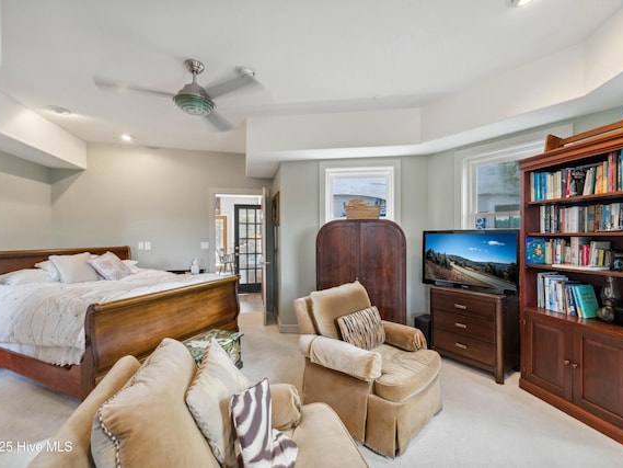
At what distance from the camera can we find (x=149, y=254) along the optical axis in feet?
15.7

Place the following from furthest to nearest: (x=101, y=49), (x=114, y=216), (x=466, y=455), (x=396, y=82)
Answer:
(x=114, y=216) > (x=396, y=82) > (x=101, y=49) > (x=466, y=455)

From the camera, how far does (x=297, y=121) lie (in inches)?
136

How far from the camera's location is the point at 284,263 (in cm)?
401

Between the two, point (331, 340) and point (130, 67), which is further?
point (130, 67)

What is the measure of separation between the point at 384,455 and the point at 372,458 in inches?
3.1

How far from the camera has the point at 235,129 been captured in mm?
3886

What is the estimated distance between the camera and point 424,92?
2.84m

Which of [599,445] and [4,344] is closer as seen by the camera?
[599,445]

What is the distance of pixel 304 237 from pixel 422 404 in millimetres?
2536

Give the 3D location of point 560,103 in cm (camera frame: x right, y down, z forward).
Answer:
(203, -106, 221)

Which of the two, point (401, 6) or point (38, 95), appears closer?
point (401, 6)

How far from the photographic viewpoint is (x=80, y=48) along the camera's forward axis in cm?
221

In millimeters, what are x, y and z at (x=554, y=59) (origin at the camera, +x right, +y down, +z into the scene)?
(1981, -1416, 2204)

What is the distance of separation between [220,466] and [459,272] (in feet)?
9.03

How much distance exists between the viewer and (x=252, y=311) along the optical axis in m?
5.24

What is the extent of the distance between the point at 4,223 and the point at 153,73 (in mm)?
2966

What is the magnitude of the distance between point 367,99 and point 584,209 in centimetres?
217

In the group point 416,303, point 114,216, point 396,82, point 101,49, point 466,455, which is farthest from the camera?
point 114,216

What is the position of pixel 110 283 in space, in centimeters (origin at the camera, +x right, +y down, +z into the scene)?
(-228, 56, 330)

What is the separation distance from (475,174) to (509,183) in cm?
38

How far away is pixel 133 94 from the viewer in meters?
2.94

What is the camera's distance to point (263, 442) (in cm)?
115
